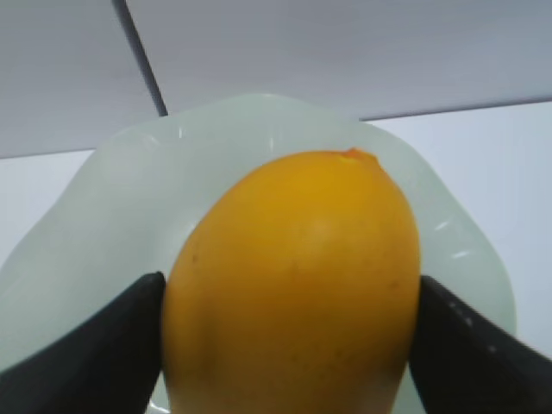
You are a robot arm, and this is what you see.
<question>Tell me the sideways offset of the plate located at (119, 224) relative to the end effector. Answer in cm. Answer in a sentence.</question>
<answer>In the left-right direction, the plate is displaced from the claw by 6.7 cm left.</answer>
<question>Is the plate beyond where the jaws end up after a 10 cm advance along their pointing direction? Reply YES or NO.</question>
<answer>NO</answer>
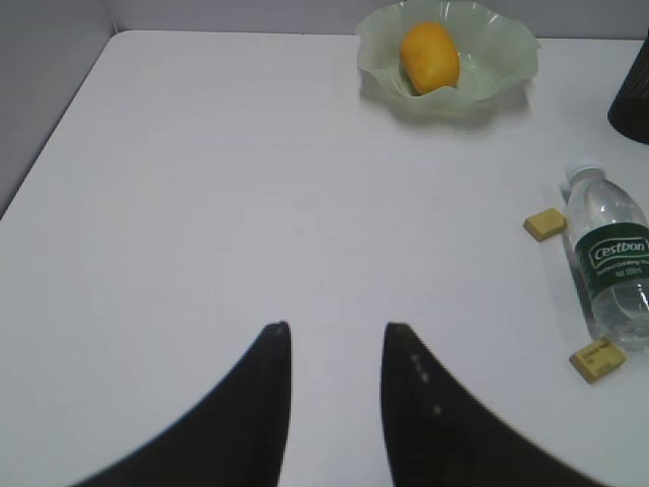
<question>Tell me the sideways offset of the bottle relative to the end effector. Answer in cm. Answer in a sentence.</question>
<answer>In the left-right direction, the bottle is displaced from the claw by 21.7 cm right.</answer>
<question>Is the bottle beyond where the jaws end up after a 20 cm advance along their pointing direction? Reply YES or NO.</question>
<answer>YES</answer>
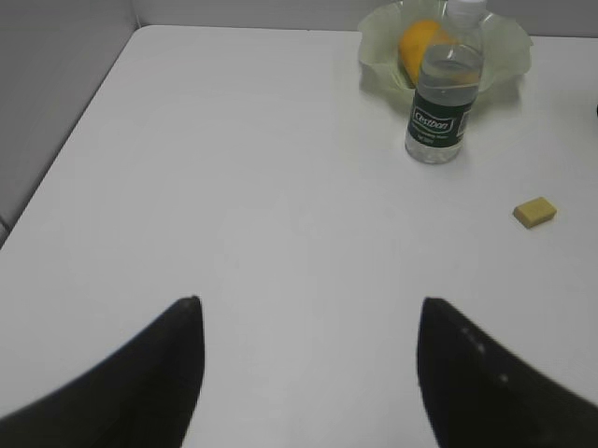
<question>Tell me the sideways offset of the yellow eraser relative to the end effector. Answer in cm. Answer in a sentence.</question>
<answer>In the left-right direction, the yellow eraser is displaced from the claw by 22.0 cm right.</answer>
<question>Is the bottle beyond where the jaws end up after a 20 cm advance along their pointing direction? Reply YES or NO.</question>
<answer>YES</answer>
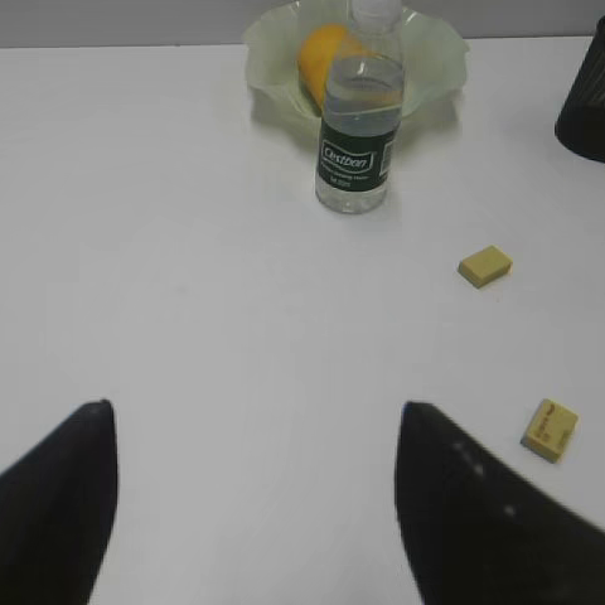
<question>Tell me the sideways offset of the bottle relative to the end effector. Answer in cm. Answer in a sentence.</question>
<answer>In the left-right direction, the bottle is displaced from the claw by 8.1 cm right.</answer>
<question>Is the bottle beyond where the jaws end up after a 60 cm advance along their pointing direction? Reply YES or NO.</question>
<answer>NO</answer>
